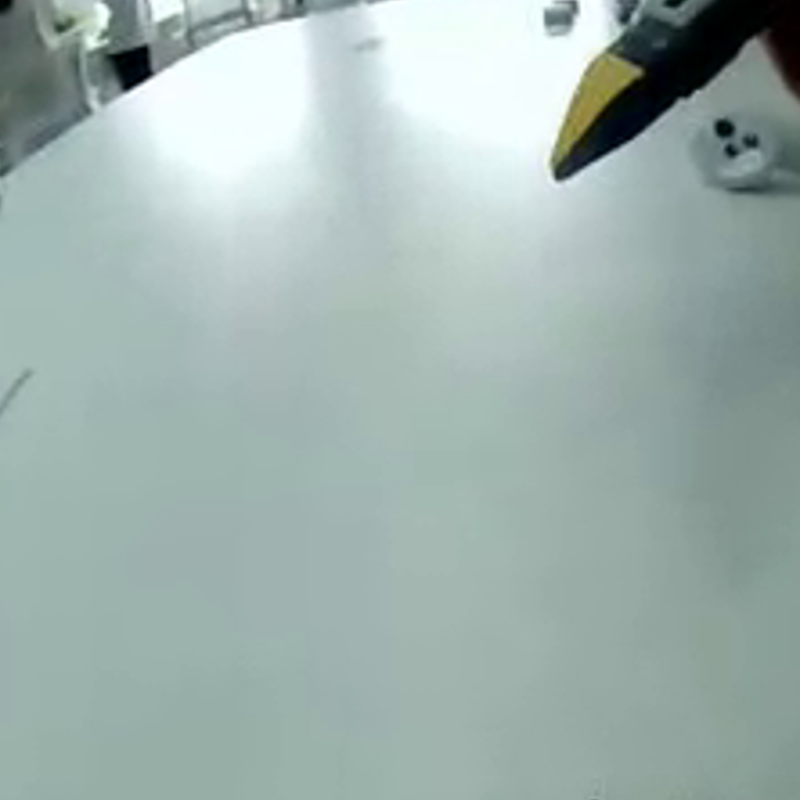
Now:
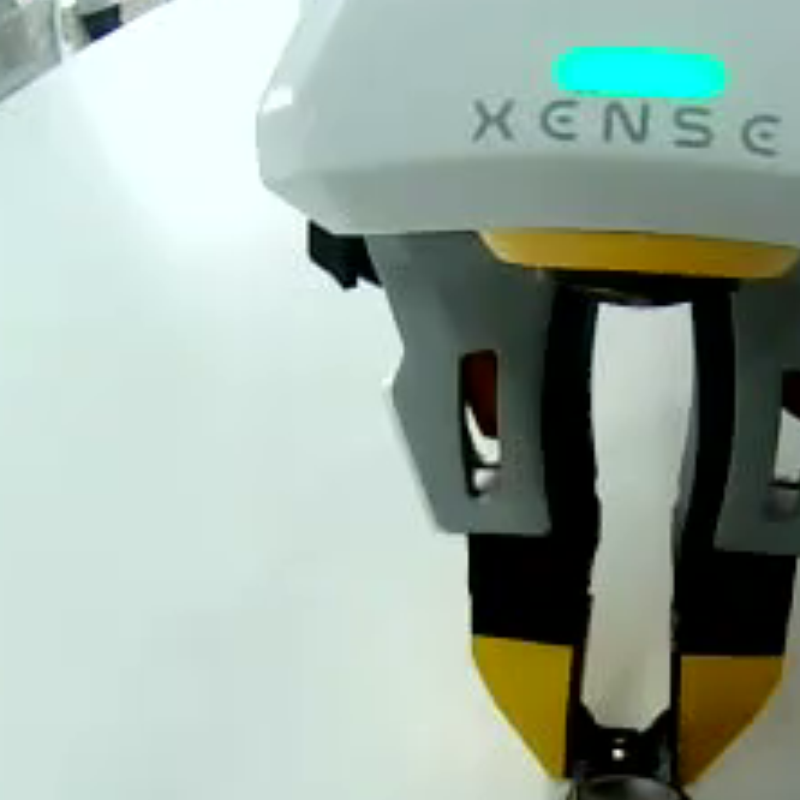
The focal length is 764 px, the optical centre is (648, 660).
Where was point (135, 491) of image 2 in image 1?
[210, 551]
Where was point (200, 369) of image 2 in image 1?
[262, 436]
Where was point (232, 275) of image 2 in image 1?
[285, 343]
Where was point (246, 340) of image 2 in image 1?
[305, 409]
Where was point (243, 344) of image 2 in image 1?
[301, 412]
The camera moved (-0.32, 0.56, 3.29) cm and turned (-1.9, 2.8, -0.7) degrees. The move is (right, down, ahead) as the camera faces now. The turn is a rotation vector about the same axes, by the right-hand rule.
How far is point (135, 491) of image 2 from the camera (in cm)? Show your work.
Match in image 1: (210, 551)
Lens distortion: too large to triangulate
Depth by eye ≈ 22.1 cm
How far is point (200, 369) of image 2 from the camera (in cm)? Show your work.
Match in image 1: (262, 436)
Lens distortion: too large to triangulate
Depth by eye ≈ 25.5 cm
